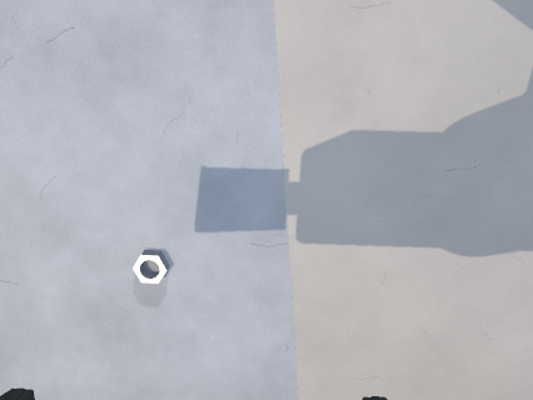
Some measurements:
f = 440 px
What's the distance between the gripper's fingertips and the nut? I need it in m. Round it. Return JSON.
Answer:
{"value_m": 0.12}
The gripper should point straight at the spot at pixel (504, 74). How far must it move in each in-plane direction? I need it in m. Round it. Return JSON. Count left and up as positive.
Answer:
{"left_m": -0.13, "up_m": 0.09}
How much should the claw move across and up or down to aim at the spot at pixel (20, 121)? I need it in m. Round it. Return JSON. Positive means left and up.
Answer:
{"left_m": 0.10, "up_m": 0.07}
How far to go forward till I'm level with the spot at pixel (388, 93)? I need it in m. Round it. Return JSON.
Answer:
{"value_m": 0.12}
I need to center on the spot at pixel (388, 93). Shift left or right? Return JSON.
Answer:
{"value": "right"}
Along the gripper's pointing direction, how far is the fingertip plane from the spot at pixel (20, 121)? I need it in m. Round it. Return JSON.
Answer:
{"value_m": 0.12}
